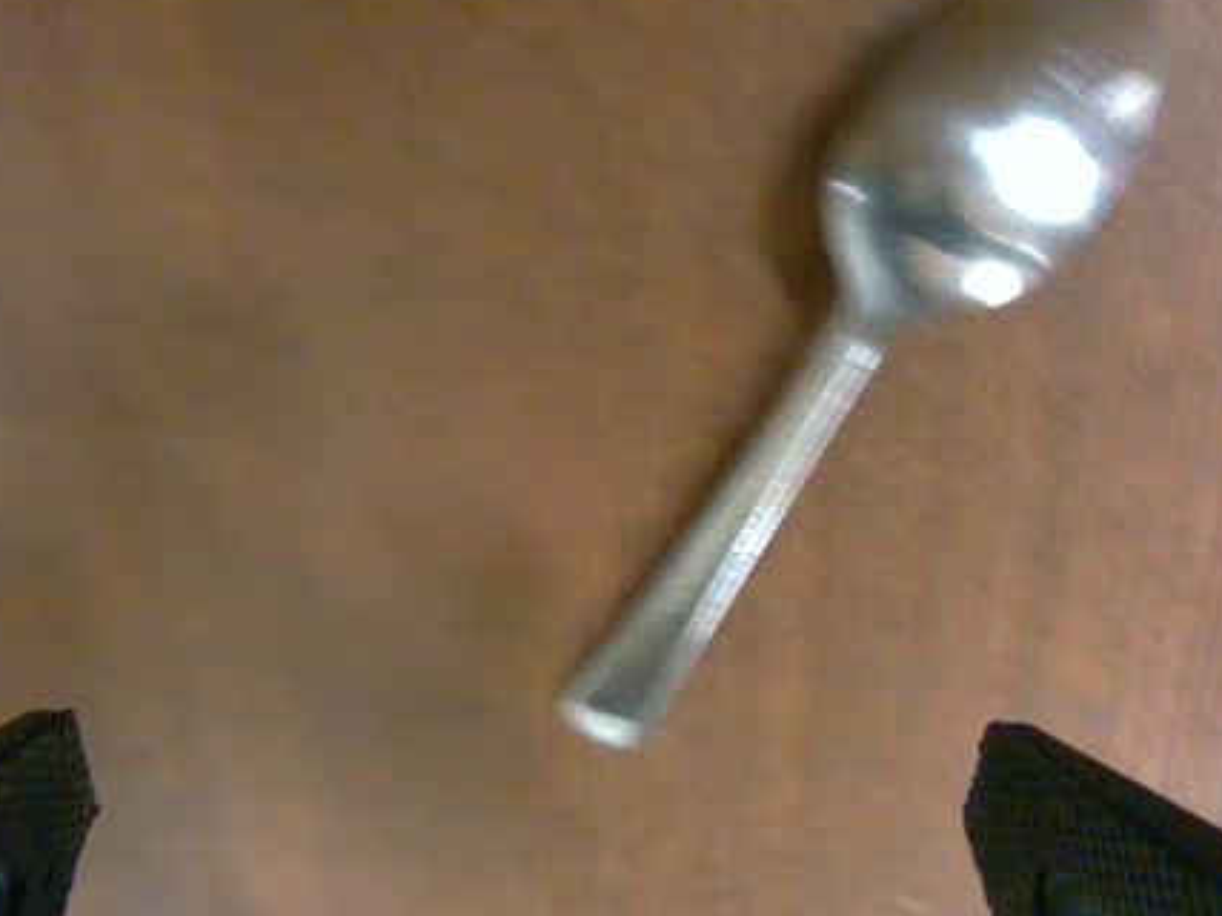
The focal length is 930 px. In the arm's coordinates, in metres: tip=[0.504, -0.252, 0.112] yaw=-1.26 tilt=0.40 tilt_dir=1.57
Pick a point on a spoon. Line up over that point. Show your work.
Spoon: pixel (983, 153)
Spot straight below the gripper: (729, 435)
Error right in the picture ~ 0.042 m
Error up in the picture ~ 0.058 m
Picture right, in the arm's axes = (cos(yaw), sin(yaw)) = (cos(-1.26), sin(-1.26)) = (0.306, -0.952)
Picture up, in the arm's axes = (-sin(yaw), cos(yaw)) = (0.952, 0.306)
Move = error right * picture right + error up * picture up = 0.042 * (0.306, -0.952) + 0.058 * (0.952, 0.306) = (0.068, -0.022) m
Goal = tip + move = (0.504, -0.252) + (0.068, -0.022) = (0.572, -0.274) m
Distance to move = sqrt(0.068**2 + (-0.022)**2) = 0.071 m
Lined up before moving (within 0.02 m)? 0.071 >= 0.02, so no
